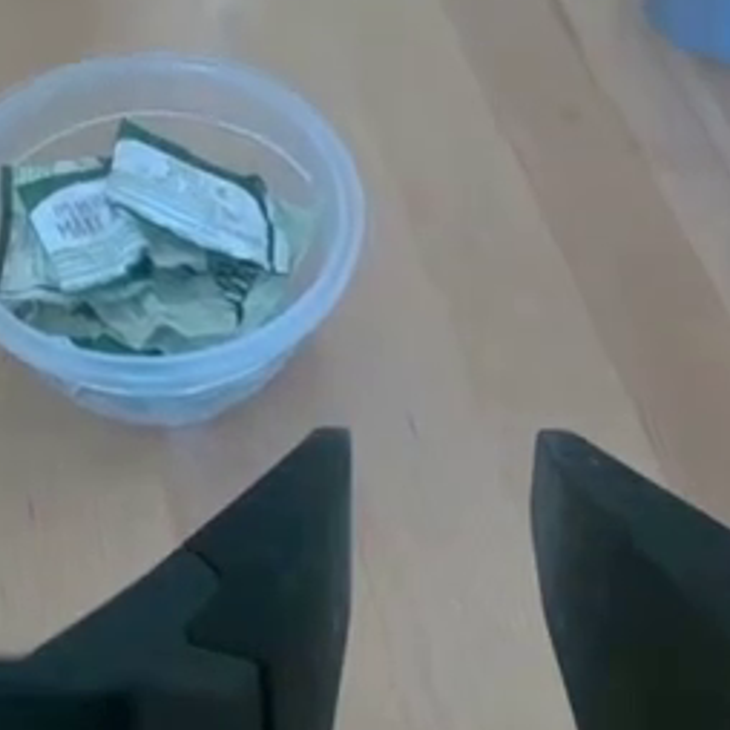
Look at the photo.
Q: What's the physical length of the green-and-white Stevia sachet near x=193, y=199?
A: About 4.8 centimetres.
